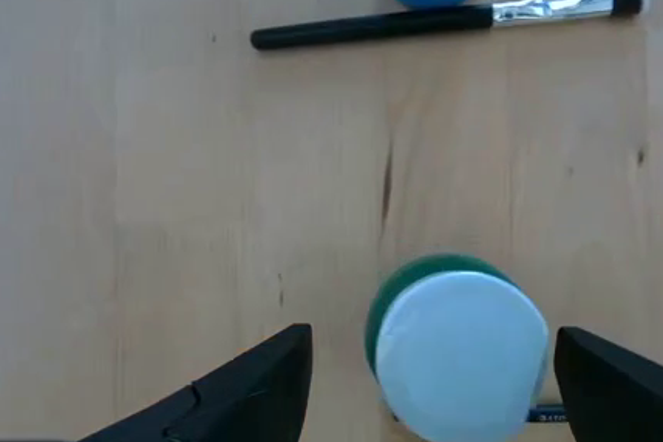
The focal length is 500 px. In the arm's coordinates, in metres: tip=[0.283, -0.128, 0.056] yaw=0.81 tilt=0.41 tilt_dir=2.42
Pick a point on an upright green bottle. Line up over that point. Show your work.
Upright green bottle: pixel (458, 353)
Spot straight below the gripper: (432, 347)
Gap right in the image ≈ 0.001 m
Gap up in the image ≈ 0.003 m
Image right, in the arm's axes = (cos(yaw), sin(yaw)) = (cos(0.81), sin(0.81)) = (0.689, 0.724)
Image up, in the arm's axes = (-sin(yaw), cos(yaw)) = (-0.724, 0.689)
Move = gap right * image right + gap up * image up = 0.001 * (0.689, 0.724) + 0.003 * (-0.724, 0.689) = (-0.001, 0.003) m
Target = tip + move = (0.283, -0.128) + (-0.001, 0.003) = (0.282, -0.125) m
Length of the move = sqrt((-0.001)^2 + 0.003^2) = 0.003 m
Already lined up (within 0.02 m)? 0.003 < 0.02, so yes
